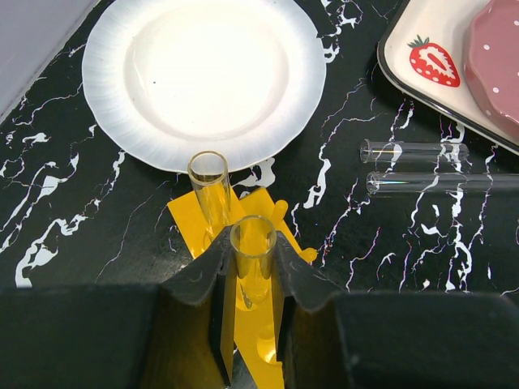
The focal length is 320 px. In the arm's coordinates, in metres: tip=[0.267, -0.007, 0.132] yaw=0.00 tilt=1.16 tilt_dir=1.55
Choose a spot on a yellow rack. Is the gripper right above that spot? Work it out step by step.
Yellow rack: at (258, 324)
Going straight down, the gripper lands at: (249, 263)
Offset right in the image ≈ 0.004 m
Offset up in the image ≈ -0.041 m
Image right, in the arm's axes = (cos(yaw), sin(yaw)) = (cos(0.00), sin(0.00)) = (1.000, 0.000)
Image up, in the arm's axes = (-sin(yaw), cos(yaw)) = (0.000, 1.000)
Move = offset right * image right + offset up * image up = 0.004 * (1.000, 0.000) + (-0.041) * (0.000, 1.000) = (0.004, -0.041) m
Goal = tip + move = (0.267, -0.007) + (0.004, -0.041) = (0.271, -0.048) m
Distance to move = sqrt(0.004^2 + (-0.041)^2) = 0.041 m
Lined up (within 0.02 m)? 0.041 >= 0.02, so no
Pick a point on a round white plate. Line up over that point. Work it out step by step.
Round white plate: at (203, 77)
Going straight down, the gripper lands at: (249, 263)
Offset right in the image ≈ -0.048 m
Offset up in the image ≈ 0.172 m
Image right, in the arm's axes = (cos(yaw), sin(yaw)) = (cos(0.00), sin(0.00)) = (1.000, 0.000)
Image up, in the arm's axes = (-sin(yaw), cos(yaw)) = (0.000, 1.000)
Move = offset right * image right + offset up * image up = -0.048 * (1.000, 0.000) + 0.172 * (0.000, 1.000) = (-0.048, 0.172) m
Goal = tip + move = (0.267, -0.007) + (-0.048, 0.172) = (0.219, 0.165) m
Distance to move = sqrt((-0.048)^2 + 0.172^2) = 0.179 m
Lined up to begin with (within 0.02 m)? 0.179 >= 0.02, so no
